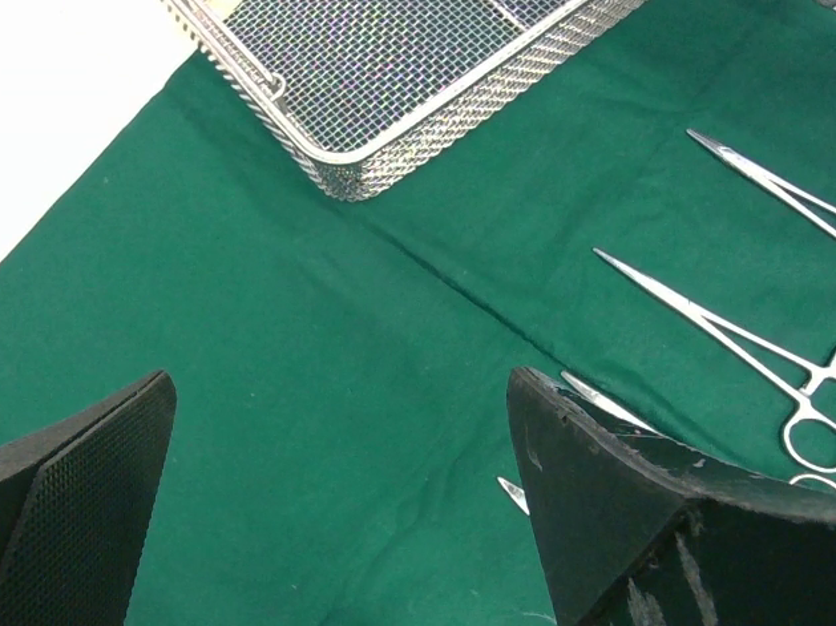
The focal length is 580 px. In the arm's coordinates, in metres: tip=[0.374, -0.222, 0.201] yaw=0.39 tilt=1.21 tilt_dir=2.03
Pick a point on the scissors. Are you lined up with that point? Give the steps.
Scissors: at (767, 181)
Going straight down, the gripper lands at: (398, 449)
Gap right in the image ~ 0.216 m
Gap up in the image ~ 0.147 m
Image right, in the arm's axes = (cos(yaw), sin(yaw)) = (cos(0.39), sin(0.39)) = (0.925, 0.380)
Image up, in the arm's axes = (-sin(yaw), cos(yaw)) = (-0.380, 0.925)
Move = gap right * image right + gap up * image up = 0.216 * (0.925, 0.380) + 0.147 * (-0.380, 0.925) = (0.144, 0.218) m
New position = tip + move = (0.374, -0.222) + (0.144, 0.218) = (0.518, -0.004) m
Length of the move = sqrt(0.144**2 + 0.218**2) = 0.261 m
Lined up (within 0.02 m)? 0.261 >= 0.02, so no
